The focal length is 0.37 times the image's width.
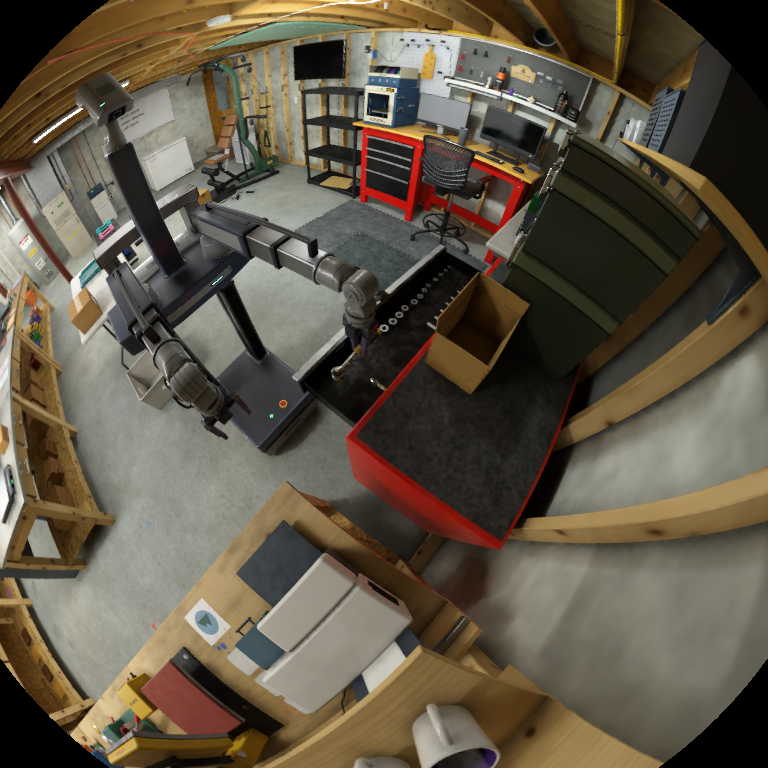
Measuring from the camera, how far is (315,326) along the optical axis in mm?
2111

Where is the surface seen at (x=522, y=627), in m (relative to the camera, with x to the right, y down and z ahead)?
(0.335, 0.589, 0.450)

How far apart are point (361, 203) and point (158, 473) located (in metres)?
3.462

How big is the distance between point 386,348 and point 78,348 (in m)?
3.561

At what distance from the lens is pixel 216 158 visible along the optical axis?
101.72 inches

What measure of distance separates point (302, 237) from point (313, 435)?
1.399 metres

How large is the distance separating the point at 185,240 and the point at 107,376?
2138 mm

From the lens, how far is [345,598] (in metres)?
0.529

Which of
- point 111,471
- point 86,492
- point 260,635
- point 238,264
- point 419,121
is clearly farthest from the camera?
point 419,121

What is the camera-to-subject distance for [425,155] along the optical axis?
5.651ft

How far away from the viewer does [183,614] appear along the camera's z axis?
1.778 feet

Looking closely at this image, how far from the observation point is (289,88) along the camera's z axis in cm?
239.9

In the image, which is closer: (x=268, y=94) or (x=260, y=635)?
(x=260, y=635)

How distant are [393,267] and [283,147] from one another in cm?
366.1

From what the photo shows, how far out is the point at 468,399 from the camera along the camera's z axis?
0.803m

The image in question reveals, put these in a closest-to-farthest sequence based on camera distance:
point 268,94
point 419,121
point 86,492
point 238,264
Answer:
point 238,264, point 86,492, point 419,121, point 268,94

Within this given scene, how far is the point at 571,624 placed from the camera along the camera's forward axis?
13.23 inches

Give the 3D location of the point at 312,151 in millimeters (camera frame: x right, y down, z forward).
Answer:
(-930, -3024, 2750)

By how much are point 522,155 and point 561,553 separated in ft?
9.933

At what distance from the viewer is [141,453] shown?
153.9 centimetres

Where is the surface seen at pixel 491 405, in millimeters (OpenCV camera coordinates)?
(318, 64, 800)

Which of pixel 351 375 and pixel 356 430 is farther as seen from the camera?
pixel 351 375
